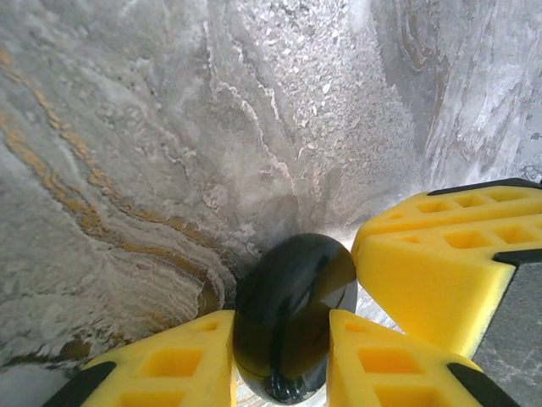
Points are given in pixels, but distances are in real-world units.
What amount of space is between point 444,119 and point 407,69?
7.1cm

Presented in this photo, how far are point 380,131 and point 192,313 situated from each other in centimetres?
10.4

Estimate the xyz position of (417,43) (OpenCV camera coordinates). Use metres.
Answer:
(0.064, -0.069, 0.143)

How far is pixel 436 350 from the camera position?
0.217 ft

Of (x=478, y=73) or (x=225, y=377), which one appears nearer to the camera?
(x=225, y=377)

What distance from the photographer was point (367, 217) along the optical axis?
0.152 meters

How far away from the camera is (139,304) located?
0.239 feet

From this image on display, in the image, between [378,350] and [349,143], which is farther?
[349,143]

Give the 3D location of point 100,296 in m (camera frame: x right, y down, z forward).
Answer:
(-0.034, 0.018, 0.065)

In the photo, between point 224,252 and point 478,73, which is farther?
point 478,73

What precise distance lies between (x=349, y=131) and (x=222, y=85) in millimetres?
61

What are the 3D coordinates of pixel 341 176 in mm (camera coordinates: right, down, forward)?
(27, -10, 125)

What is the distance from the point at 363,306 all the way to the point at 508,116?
313 mm

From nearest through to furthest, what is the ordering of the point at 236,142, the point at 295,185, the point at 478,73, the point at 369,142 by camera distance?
the point at 236,142
the point at 295,185
the point at 369,142
the point at 478,73

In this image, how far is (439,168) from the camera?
217 mm

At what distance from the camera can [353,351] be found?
6.6cm

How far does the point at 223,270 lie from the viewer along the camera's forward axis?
0.296 ft

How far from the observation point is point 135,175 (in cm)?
6.4

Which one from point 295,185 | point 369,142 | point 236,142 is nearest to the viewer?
point 236,142

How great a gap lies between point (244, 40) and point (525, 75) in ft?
1.429

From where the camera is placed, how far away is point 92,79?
2.14 inches

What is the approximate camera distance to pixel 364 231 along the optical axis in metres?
0.109

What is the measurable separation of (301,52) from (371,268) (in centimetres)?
6.7
